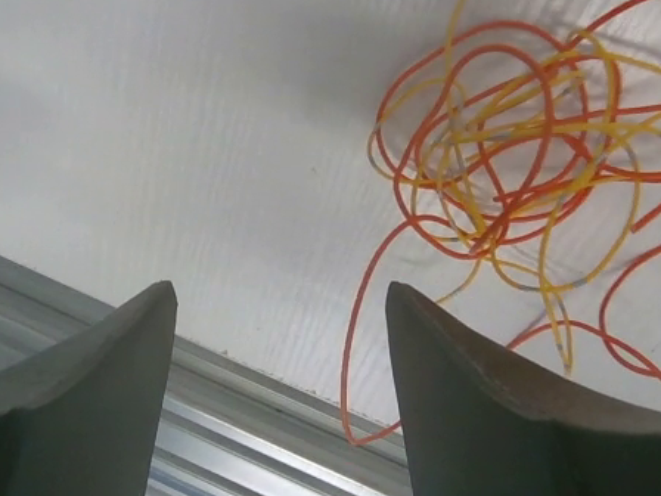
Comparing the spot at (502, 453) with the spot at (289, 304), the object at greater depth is the spot at (289, 304).
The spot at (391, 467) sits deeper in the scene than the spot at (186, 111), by seven centimetres.
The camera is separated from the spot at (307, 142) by twenty-one centimetres.
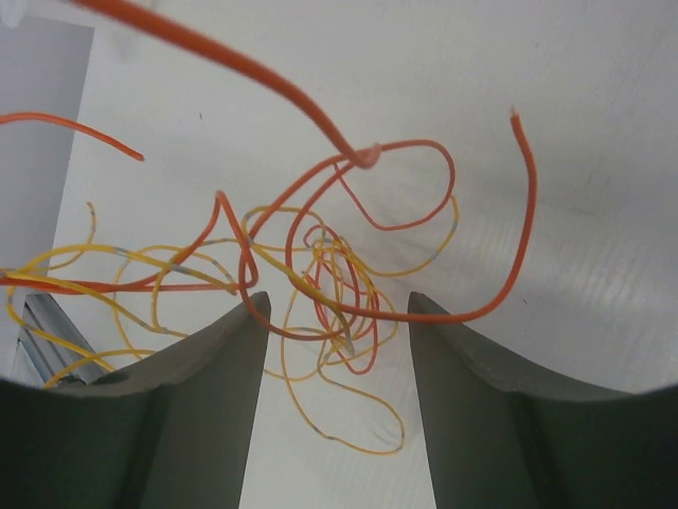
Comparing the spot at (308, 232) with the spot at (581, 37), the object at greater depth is the spot at (308, 232).
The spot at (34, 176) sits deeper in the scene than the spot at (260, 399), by twenty-eight centimetres.
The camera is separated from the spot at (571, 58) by eighteen centimetres.
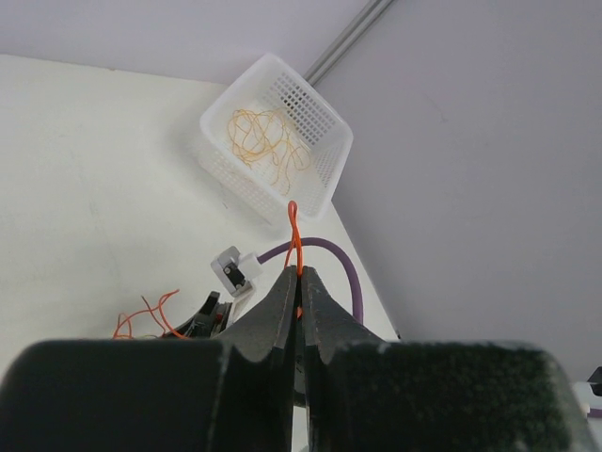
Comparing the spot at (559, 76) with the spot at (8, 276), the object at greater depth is the spot at (559, 76).
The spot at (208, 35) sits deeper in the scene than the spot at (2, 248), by twenty-four centimetres.
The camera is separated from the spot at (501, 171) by sixty-nine centimetres.
